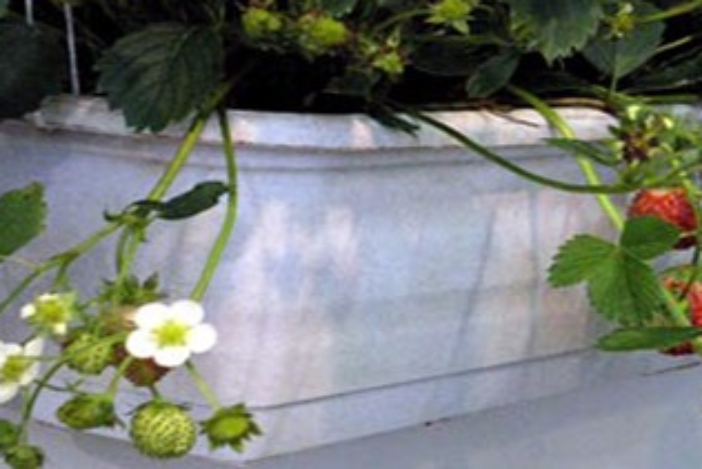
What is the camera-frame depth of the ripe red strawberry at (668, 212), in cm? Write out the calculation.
Opposite edges: (628, 214), (698, 215)
Actual size across the view ≈ 2.6 cm
Apparent size = √((698 - 628)² + (215 - 214)²) = 70 px
Focal length ≈ 1400 px
Depth = focal length · actual size / apparent size = 1400 · 2.6 / 70 = 52.0 cm
